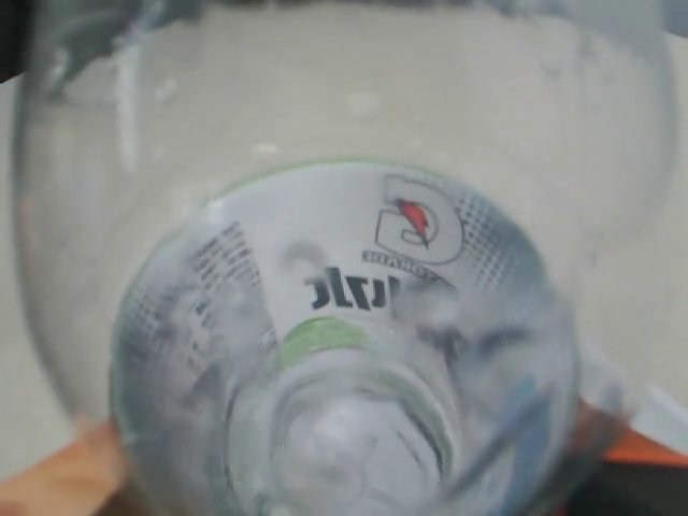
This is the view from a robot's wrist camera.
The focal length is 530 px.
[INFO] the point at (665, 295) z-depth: 0.336 metres
